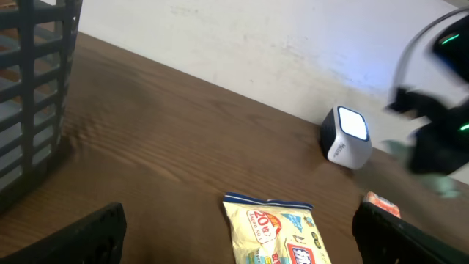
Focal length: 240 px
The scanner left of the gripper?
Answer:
No.
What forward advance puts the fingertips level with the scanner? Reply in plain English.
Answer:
Around 0.358 m to go.
